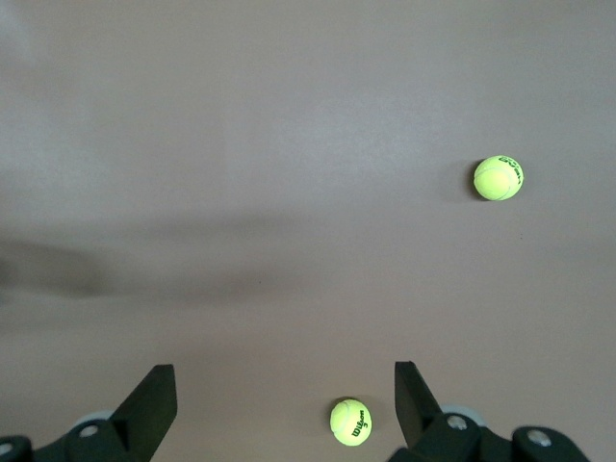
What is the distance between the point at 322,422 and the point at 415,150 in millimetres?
482

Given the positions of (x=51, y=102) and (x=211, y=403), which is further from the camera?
(x=211, y=403)

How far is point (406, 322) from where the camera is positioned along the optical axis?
0.62 m

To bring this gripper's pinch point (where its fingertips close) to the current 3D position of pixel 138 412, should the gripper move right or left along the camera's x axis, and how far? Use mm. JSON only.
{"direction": "left", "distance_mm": 43}

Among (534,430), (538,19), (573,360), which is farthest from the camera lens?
(573,360)

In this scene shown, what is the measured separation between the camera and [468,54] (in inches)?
21.69

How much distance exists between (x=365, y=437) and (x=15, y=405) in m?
0.59

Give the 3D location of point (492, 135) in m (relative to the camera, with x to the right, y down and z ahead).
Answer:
(0.280, -0.150, 0.570)

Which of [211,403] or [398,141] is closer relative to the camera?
[398,141]

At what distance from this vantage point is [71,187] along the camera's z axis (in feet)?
1.88

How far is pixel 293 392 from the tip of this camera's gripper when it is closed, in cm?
51.7

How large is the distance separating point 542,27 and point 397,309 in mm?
479

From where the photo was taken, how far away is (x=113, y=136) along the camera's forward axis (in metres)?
0.56

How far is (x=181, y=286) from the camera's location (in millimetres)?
601

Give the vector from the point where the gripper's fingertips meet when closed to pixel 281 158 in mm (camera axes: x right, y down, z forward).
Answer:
(-33, -173, 407)

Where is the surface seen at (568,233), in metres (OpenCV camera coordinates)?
(0.417, 0.001, 0.596)

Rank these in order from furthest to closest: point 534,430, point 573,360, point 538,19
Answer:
point 573,360 > point 538,19 > point 534,430

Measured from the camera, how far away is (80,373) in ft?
2.04

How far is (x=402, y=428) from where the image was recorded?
137mm

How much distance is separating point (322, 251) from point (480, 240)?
25.4 centimetres

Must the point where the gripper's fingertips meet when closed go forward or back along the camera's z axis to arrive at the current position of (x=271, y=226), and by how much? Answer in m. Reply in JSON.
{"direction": "forward", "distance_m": 0.424}

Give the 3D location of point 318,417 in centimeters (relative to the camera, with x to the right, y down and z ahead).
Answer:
(1.3, 32.0, 64.2)

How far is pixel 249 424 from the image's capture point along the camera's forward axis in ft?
2.11

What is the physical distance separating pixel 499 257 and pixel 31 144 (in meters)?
0.75

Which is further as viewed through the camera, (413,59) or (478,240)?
(478,240)

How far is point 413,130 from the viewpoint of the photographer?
1.861ft

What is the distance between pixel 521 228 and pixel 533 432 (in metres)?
0.57
